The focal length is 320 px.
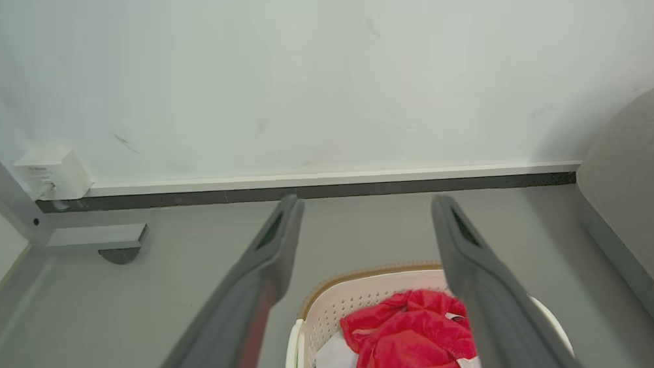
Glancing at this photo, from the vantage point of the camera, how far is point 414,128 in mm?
641

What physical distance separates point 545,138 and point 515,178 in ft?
0.39

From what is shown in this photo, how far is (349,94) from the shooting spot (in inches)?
23.19

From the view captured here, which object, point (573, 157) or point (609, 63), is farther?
point (573, 157)

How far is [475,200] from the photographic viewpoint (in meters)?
0.72

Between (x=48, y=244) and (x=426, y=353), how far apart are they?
659mm

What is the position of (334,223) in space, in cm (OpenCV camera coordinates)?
(1.7, 8.6, 69.6)

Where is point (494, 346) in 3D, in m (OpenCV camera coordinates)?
(0.034, 0.033, 0.062)

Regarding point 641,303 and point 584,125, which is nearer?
point 641,303

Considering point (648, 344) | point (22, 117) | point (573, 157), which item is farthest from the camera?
point (573, 157)

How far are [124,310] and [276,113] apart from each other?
1.432ft

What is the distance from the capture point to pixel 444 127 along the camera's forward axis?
64.0 centimetres

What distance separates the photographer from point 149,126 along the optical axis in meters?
0.63

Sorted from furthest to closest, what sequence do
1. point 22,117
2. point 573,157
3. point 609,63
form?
point 573,157
point 22,117
point 609,63

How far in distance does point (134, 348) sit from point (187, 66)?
465mm

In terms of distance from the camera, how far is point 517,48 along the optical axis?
20.88 inches

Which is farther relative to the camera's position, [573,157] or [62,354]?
[573,157]

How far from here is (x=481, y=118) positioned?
2.053ft

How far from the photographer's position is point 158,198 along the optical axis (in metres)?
0.74

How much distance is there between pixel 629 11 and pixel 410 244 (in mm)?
579

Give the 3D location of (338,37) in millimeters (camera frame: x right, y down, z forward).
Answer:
(19, -241, 520)

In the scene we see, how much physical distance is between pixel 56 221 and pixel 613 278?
3.671 ft

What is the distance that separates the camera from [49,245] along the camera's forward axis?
595 mm
